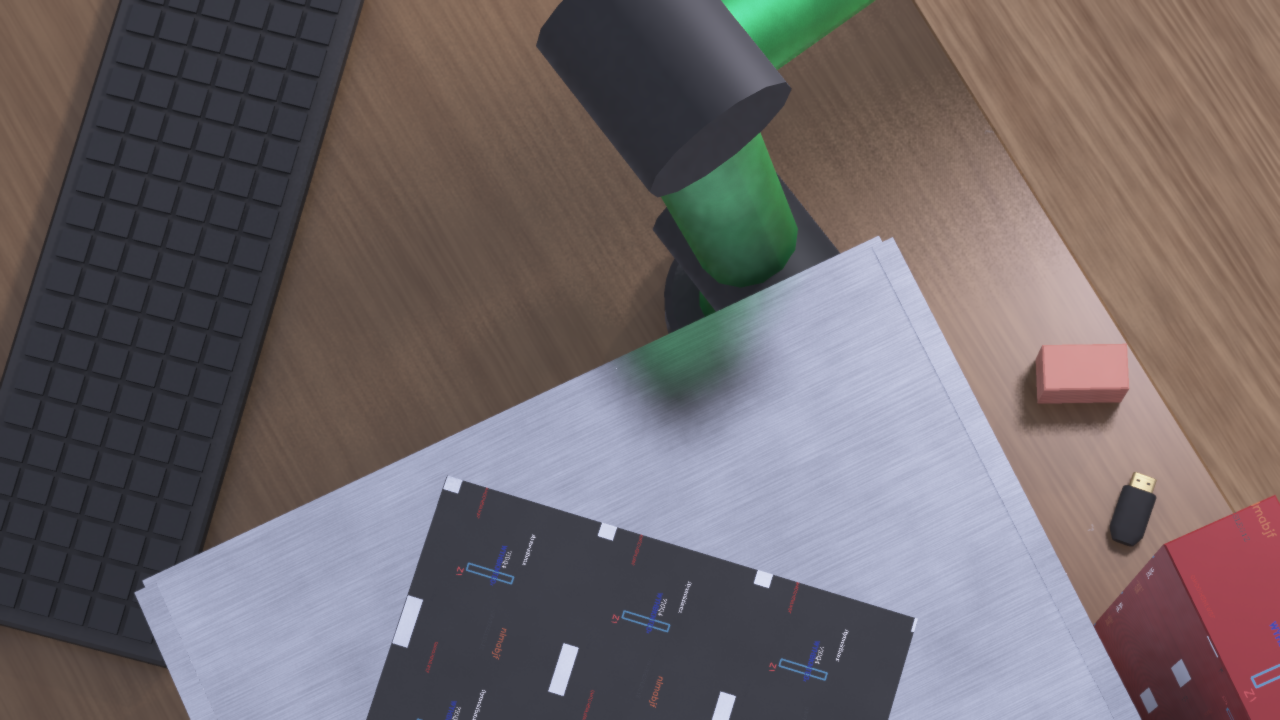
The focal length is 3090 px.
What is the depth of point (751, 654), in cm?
135.4
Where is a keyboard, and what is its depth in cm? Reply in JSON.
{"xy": [155, 302], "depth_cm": 166.9}
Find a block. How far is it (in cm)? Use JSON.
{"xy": [1082, 373], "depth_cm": 163.3}
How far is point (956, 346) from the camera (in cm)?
167.3
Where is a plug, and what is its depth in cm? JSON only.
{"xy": [1133, 510], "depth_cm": 163.8}
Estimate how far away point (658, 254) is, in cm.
168.7
